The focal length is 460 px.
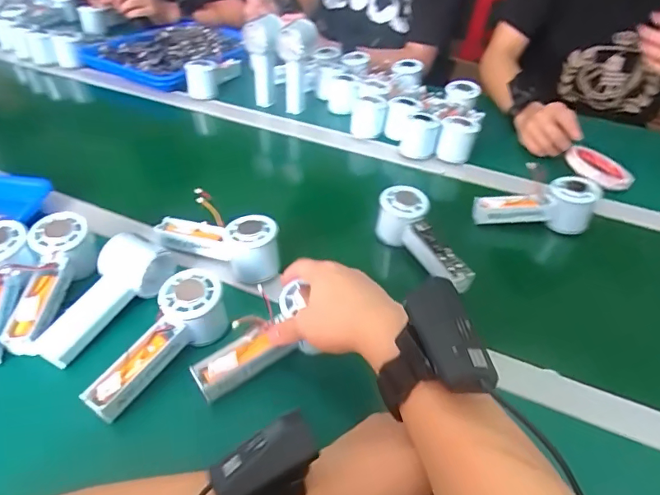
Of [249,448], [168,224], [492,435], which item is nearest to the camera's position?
[492,435]

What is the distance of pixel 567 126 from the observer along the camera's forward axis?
2.373 ft

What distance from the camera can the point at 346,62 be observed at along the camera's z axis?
36.48 inches

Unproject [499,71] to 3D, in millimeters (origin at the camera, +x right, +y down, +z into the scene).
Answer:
(378, -393, 1030)

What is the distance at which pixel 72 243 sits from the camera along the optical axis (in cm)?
48.7

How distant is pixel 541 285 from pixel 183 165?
0.841 meters

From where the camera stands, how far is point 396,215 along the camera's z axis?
566mm

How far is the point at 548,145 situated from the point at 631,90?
348 mm

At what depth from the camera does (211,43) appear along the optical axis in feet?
3.503

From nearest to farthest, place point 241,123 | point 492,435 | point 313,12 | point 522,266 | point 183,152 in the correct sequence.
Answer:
point 492,435 → point 522,266 → point 241,123 → point 183,152 → point 313,12

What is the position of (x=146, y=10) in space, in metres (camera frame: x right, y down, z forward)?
(-0.458, -0.594, 1.153)

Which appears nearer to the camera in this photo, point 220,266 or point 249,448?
point 249,448

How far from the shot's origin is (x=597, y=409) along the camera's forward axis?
0.435 metres

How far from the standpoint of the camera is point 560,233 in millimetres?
637

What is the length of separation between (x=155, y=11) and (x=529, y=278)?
109.0cm

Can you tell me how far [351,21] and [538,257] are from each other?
895 mm

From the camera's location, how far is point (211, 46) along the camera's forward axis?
3.493ft

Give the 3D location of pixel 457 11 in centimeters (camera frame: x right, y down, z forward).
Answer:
(29.3, -54.1, 105.4)

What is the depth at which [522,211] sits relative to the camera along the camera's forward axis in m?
0.622

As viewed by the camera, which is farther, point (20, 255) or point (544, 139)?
point (544, 139)

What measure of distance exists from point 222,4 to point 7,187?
34.35 inches

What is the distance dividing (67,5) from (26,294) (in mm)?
1062

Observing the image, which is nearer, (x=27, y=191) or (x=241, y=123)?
(x=27, y=191)
